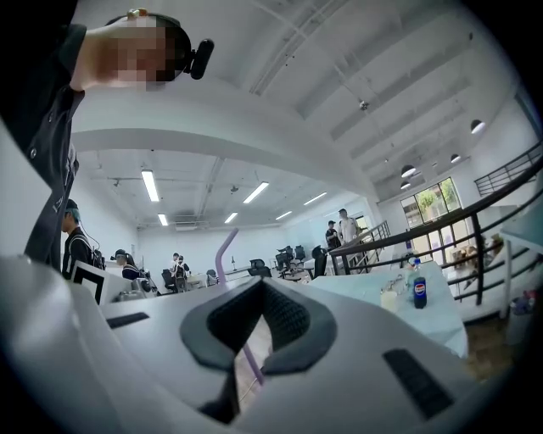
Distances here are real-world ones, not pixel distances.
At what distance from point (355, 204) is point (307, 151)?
4676mm

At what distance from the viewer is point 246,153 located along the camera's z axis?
1195 millimetres

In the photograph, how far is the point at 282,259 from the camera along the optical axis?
482.9cm

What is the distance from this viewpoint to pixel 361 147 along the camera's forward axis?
3644mm

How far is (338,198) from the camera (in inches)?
213.47

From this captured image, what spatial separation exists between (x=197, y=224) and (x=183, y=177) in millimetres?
3028

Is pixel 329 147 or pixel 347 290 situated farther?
pixel 329 147

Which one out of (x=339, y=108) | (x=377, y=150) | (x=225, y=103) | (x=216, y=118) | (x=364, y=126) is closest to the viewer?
(x=216, y=118)

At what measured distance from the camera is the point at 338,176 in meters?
2.260

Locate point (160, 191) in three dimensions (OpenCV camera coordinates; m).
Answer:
(-3.245, -0.748, 3.251)

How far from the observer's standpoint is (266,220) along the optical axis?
21.970 feet

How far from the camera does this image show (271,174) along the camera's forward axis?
426.4 centimetres

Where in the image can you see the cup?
(389, 298)

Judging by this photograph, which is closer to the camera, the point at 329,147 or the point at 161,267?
the point at 329,147

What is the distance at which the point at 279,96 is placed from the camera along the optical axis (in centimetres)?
187.1

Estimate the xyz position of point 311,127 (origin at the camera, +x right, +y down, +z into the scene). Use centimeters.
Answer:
(102.4, -199.5, 248.5)

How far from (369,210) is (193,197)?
6.897 meters

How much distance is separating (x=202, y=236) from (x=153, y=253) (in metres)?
2.369
